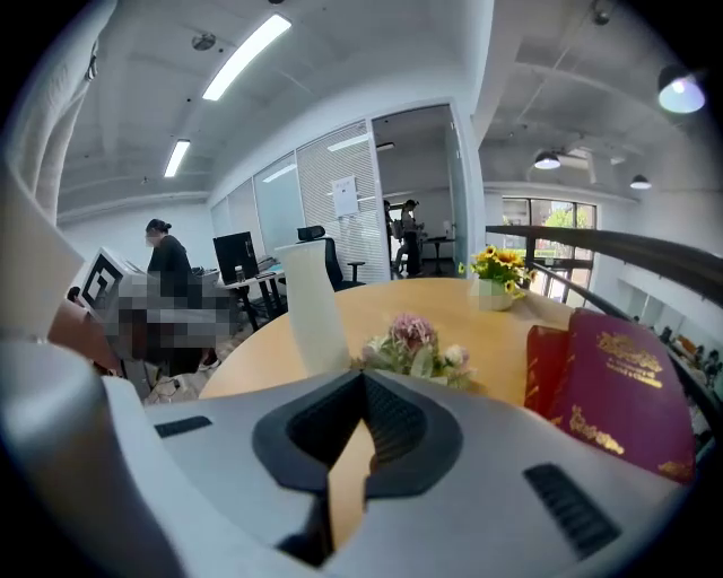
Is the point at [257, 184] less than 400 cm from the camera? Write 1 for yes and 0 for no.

1

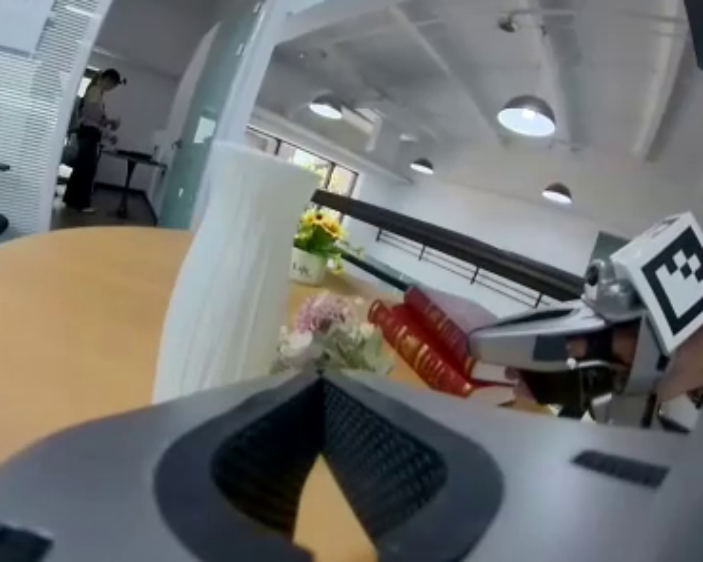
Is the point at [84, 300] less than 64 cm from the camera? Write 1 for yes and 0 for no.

1

